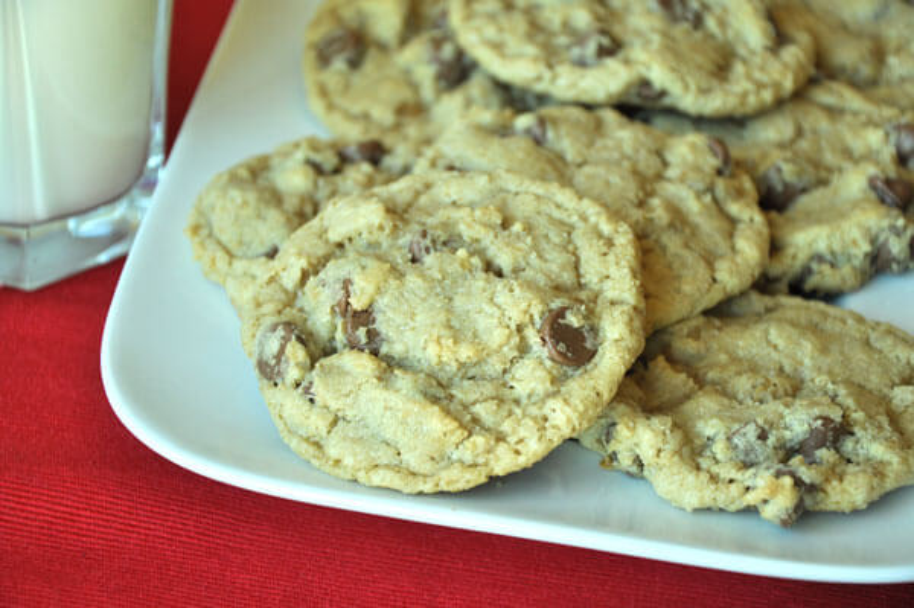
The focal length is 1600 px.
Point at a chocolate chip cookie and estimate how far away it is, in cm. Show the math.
Position in the image: (444, 328)
Edges: (258, 377), (639, 279)
Span in pixels = sqrt((639 - 258)**2 + (377 - 279)**2) = 393 px
Real span ~ 7.3 cm
Distance = focal length * real span / span in pixels = 1600 * 7.3 / 393 = 29.7 cm
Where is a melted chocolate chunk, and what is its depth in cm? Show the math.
Position in the image: (358, 325)
Edges: (343, 282), (373, 354)
Span in pixels = sqrt((373 - 343)**2 + (354 - 282)**2) = 78 px
Real span ~ 1.4 cm
Distance = focal length * real span / span in pixels = 1600 * 1.4 / 78 = 28.7 cm
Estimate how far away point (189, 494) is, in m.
0.301
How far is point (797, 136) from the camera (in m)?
0.363
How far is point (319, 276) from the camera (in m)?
0.308
